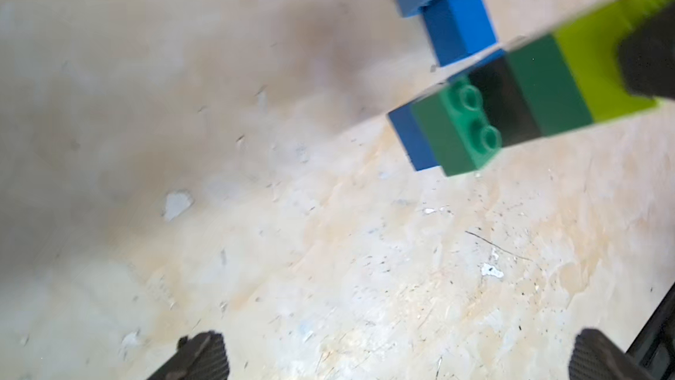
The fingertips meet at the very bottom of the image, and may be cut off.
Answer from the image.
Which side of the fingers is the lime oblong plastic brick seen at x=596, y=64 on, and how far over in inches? Should be 2.3 in right.
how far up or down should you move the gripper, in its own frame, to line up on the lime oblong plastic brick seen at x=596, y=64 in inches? 2.1 in up in the wrist view.
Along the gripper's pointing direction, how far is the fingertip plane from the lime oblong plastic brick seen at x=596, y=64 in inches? About 1.9 in along the axis.
